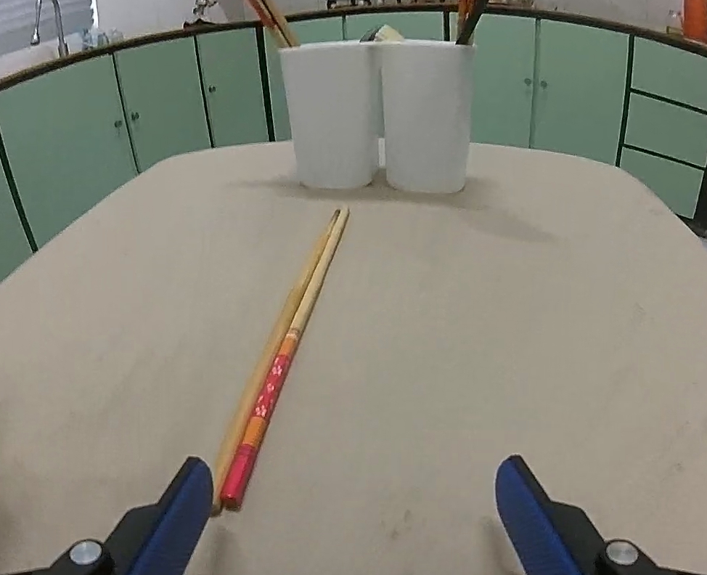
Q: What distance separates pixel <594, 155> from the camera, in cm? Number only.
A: 154.9
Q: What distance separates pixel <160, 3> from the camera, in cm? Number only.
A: 189.4
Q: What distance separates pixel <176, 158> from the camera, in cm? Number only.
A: 52.5
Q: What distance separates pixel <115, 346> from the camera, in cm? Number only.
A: 20.4
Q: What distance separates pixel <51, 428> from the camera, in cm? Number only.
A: 15.7
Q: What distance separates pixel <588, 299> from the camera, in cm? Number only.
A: 21.7
